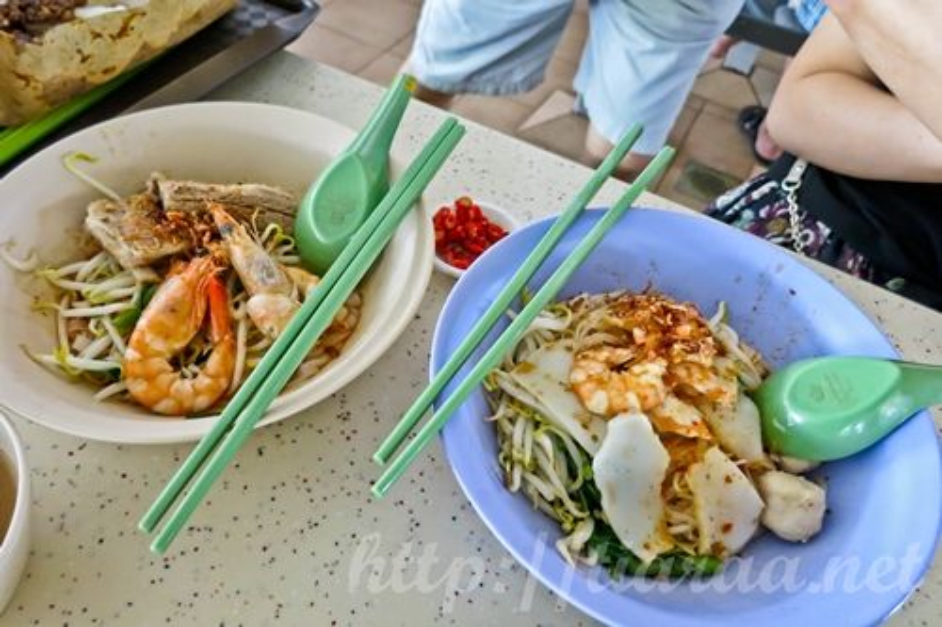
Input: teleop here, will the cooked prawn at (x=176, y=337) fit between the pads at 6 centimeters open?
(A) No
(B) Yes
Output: (B) Yes
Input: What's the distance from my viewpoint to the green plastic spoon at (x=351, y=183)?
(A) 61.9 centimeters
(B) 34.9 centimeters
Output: (A) 61.9 centimeters
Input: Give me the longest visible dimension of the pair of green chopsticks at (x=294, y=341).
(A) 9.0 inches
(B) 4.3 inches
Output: (A) 9.0 inches
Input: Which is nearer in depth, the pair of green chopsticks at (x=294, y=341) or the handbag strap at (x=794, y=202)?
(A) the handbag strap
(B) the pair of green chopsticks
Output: (B) the pair of green chopsticks
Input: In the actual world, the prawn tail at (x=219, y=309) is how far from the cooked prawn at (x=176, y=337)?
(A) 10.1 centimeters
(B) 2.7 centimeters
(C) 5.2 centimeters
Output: (B) 2.7 centimeters
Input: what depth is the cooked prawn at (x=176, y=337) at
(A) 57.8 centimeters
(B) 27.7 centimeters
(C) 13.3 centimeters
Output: (A) 57.8 centimeters
